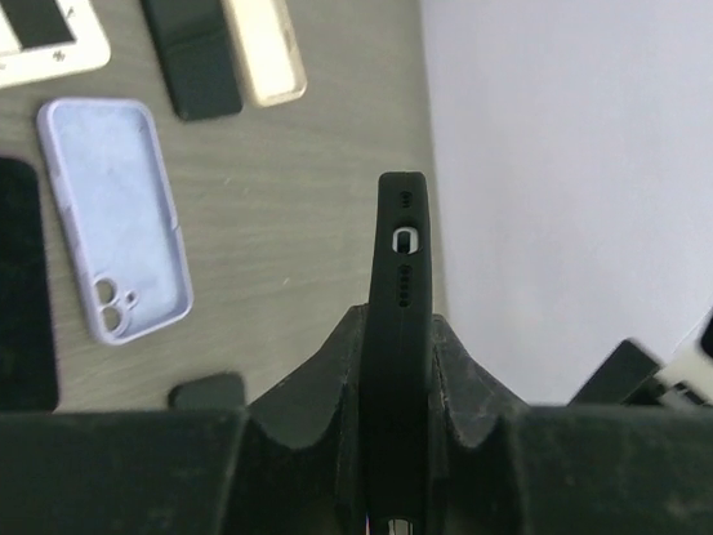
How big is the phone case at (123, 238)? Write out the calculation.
Actual size ≈ 15.4 cm
Endpoints: (89, 99), (146, 332)
Size in pixels = √((146 - 89)² + (332 - 99)²) = 240 px
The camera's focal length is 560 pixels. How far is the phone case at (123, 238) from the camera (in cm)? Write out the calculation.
Distance = focal length · actual size / size in pixels = 560 · 15.4 / 240 = 35.9 cm
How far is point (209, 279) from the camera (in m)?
0.432
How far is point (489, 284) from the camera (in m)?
0.850
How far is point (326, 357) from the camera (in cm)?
10.4
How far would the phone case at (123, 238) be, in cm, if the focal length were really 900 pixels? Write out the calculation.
Distance = focal length · actual size / size in pixels = 900 · 15.4 / 240 = 57.8 cm
